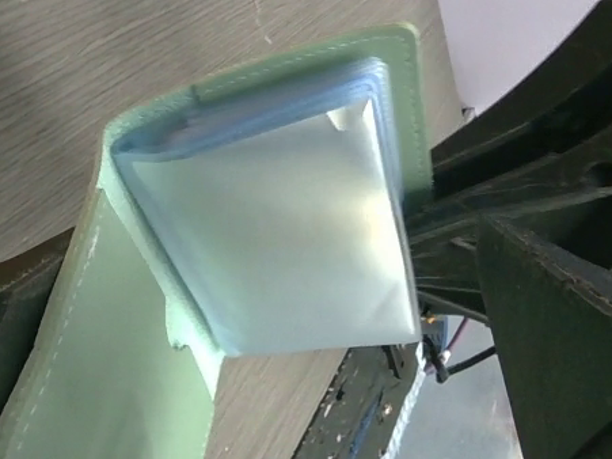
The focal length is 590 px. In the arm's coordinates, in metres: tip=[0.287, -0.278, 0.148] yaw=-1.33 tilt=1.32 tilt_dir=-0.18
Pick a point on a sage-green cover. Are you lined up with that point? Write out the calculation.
Sage-green cover: pixel (106, 413)
Going straight down, the gripper lands at: (261, 225)
Offset right in the picture ≈ -0.035 m
Offset up in the picture ≈ -0.042 m
Picture right, in the arm's axes = (cos(yaw), sin(yaw)) = (cos(-1.33), sin(-1.33)) = (0.238, -0.971)
Picture up, in the arm's axes = (-sin(yaw), cos(yaw)) = (0.971, 0.238)
Move = offset right · picture right + offset up · picture up = -0.035 · (0.238, -0.971) + (-0.042) · (0.971, 0.238) = (-0.049, 0.024) m
New position = tip + move = (0.287, -0.278) + (-0.049, 0.024) = (0.238, -0.254) m
Length of the move = √((-0.049)² + 0.024²) = 0.055 m
Lined up (within 0.02 m)? 0.055 ≥ 0.02, so no
